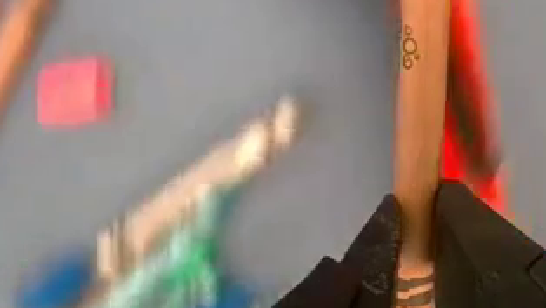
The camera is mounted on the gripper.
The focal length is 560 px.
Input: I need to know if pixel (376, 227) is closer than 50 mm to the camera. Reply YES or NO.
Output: NO.
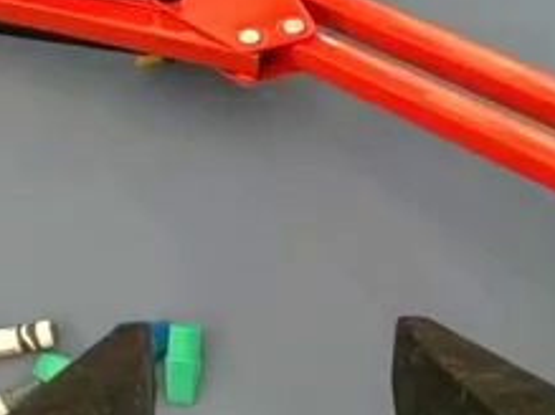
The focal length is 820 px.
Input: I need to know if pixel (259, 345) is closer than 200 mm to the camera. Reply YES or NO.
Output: NO.
